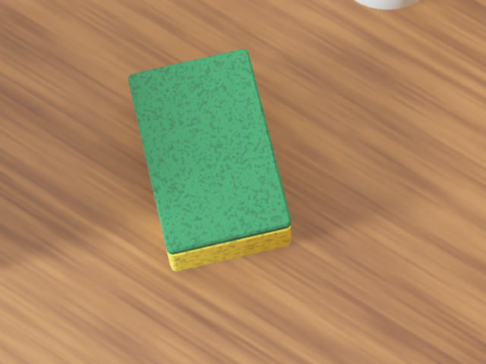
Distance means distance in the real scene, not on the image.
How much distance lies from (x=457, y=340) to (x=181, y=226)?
0.14 metres

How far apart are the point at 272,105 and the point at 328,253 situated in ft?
0.27

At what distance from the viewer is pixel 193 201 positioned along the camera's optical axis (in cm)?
73.5

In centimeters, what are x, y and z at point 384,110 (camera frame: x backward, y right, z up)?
(-78.7, 7.1, 3.6)

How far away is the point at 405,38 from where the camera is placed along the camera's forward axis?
2.619 feet

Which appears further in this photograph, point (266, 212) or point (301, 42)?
point (301, 42)

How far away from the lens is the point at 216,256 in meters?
0.75

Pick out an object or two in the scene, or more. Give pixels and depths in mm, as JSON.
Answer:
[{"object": "sponge", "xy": [210, 160], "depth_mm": 741}]

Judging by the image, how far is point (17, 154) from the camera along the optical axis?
0.78 m

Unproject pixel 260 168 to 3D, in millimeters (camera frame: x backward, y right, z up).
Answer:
(-739, 8, 6)

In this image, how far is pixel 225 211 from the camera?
73.3cm

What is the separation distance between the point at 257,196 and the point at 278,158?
5.0 centimetres

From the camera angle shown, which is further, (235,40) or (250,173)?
(235,40)

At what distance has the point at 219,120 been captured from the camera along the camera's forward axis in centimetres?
74.7

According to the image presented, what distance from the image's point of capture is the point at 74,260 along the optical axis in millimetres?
767

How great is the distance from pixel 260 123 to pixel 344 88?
0.06 m

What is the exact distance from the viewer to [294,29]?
2.628 feet
